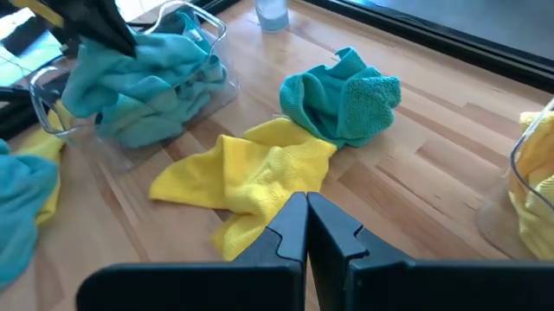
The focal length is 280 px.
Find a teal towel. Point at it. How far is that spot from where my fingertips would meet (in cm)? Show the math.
Where the fingertips would meet: pixel (308, 204), depth: about 10.9 cm
Teal towel: pixel (339, 98), depth: about 33.2 cm
Ahead = object depth - fingertip depth = 33.2 - 10.9 = 22.3 cm
Right of the fingertips: about 5.8 cm
Down from the fingertips: about -8.6 cm
Straight-line distance = sqrt(ahead^2 + right^2 + down^2) = sqrt(22.3^2 + 5.8^2 + (-8.6)^2) = 24.6 cm
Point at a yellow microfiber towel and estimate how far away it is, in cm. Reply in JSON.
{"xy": [241, 178], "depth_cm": 34.0}
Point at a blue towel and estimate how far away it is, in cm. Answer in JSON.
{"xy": [28, 172], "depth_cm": 37.3}
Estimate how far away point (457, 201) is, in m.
0.302
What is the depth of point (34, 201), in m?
0.363
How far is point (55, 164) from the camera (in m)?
0.395
